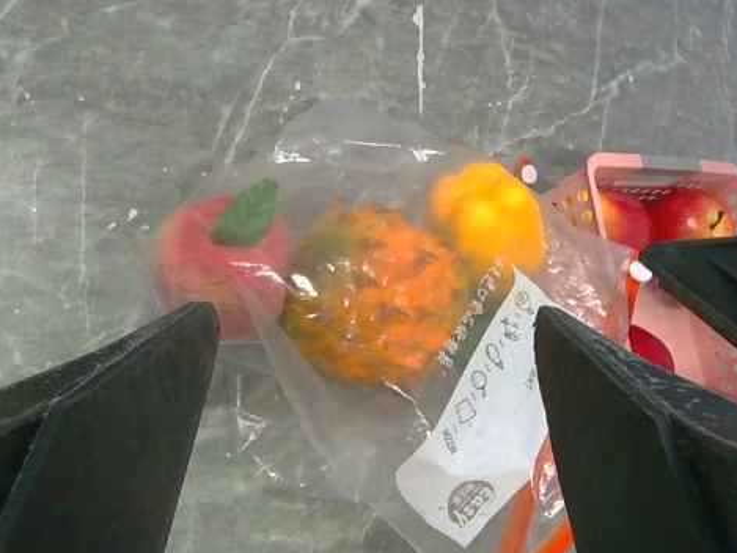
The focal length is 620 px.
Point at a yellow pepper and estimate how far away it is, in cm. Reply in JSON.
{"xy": [483, 206], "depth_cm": 35.5}
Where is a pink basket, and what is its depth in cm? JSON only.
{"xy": [706, 360], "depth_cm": 56.8}
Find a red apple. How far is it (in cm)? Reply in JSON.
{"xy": [626, 216], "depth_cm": 46.6}
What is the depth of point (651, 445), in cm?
8.2
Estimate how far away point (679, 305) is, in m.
0.578
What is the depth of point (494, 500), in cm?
27.9
